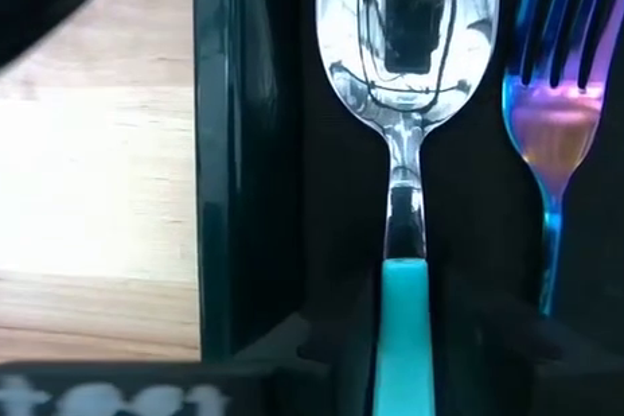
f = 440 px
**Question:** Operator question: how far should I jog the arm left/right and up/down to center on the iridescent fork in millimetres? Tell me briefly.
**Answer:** Just 33 mm right and 37 mm up.

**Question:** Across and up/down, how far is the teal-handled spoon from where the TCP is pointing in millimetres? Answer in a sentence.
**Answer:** Translate 2 mm left and 57 mm up.

